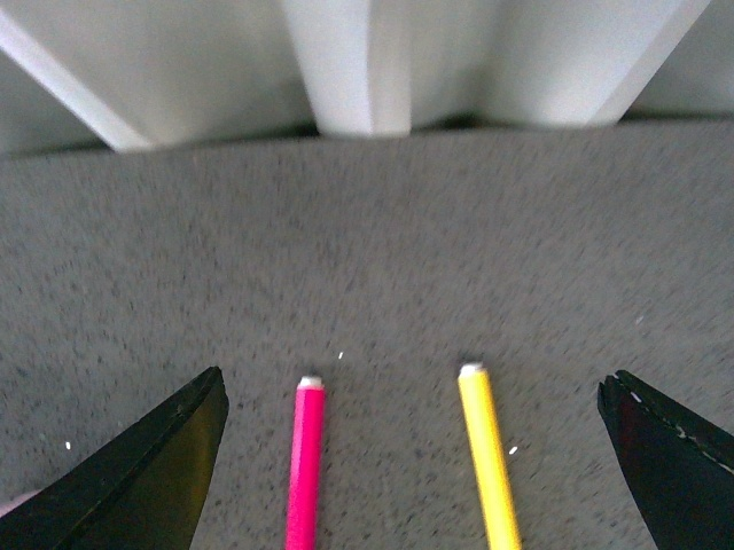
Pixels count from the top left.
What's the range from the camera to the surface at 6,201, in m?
Roughly 0.317 meters
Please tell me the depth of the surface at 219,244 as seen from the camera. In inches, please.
Roughly 11.7 inches
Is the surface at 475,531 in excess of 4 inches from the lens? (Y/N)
Y
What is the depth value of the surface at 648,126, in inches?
Roughly 11.9 inches
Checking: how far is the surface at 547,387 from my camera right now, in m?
Roughly 0.258 meters
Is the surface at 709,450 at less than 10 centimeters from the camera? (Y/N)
Y
